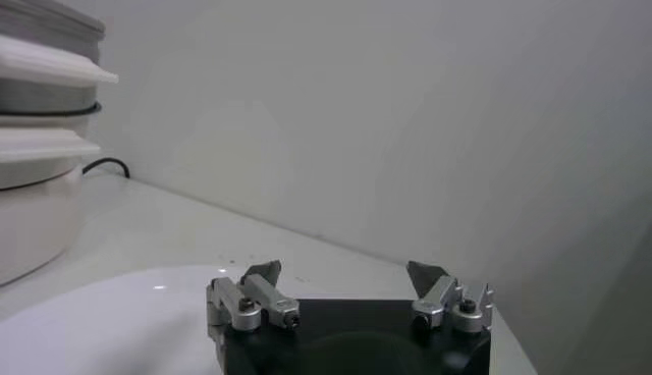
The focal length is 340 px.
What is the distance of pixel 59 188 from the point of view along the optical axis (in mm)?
293

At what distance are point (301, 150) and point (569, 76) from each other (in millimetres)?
382

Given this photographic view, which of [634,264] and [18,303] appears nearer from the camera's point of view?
[18,303]

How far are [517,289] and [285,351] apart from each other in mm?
500

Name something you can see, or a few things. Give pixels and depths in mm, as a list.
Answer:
- plate (132, 317): 261 mm

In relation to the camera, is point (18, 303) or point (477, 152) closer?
point (18, 303)

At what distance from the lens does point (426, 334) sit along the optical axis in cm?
14.2

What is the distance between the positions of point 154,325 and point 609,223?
0.57 metres

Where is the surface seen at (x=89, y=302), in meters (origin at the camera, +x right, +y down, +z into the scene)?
(-0.180, 0.083, 0.251)

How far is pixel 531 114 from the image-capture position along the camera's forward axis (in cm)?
45.8

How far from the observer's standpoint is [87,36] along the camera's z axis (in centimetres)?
27.3

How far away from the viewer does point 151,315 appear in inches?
10.66

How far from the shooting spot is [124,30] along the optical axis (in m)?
0.55

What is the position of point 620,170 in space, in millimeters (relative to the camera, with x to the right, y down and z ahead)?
(392, -28, 451)

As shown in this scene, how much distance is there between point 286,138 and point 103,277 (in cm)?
30.8

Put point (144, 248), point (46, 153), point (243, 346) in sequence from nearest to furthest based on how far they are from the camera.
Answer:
point (243, 346) → point (46, 153) → point (144, 248)

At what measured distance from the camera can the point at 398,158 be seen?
0.50m

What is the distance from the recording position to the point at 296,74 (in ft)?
1.68
